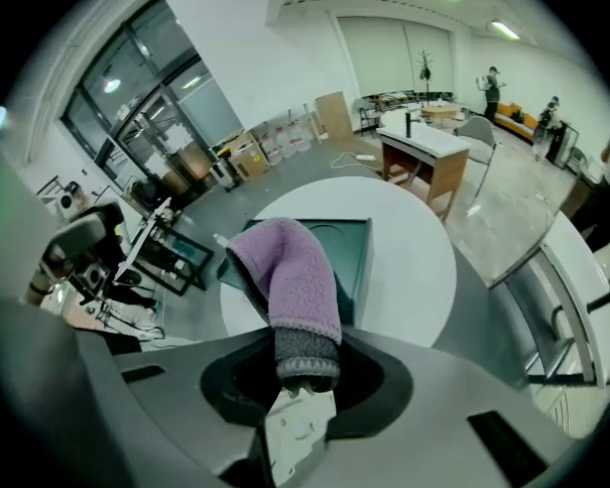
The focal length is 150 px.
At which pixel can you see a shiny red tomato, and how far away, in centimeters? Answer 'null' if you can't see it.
null
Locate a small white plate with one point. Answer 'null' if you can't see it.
null
How far is the surface at <173, 308> to the wooden desk at <427, 153>? Give it in centimeters. Answer 'null' if you can't see it.
270.4
What is the distance between the surface at <412, 220> and the surface at <214, 173>, measured point to point? Give it in centimeters.
291.2
Find the distance between the surface at <408, 303> and the camera. Give it in centimeters.
18.3
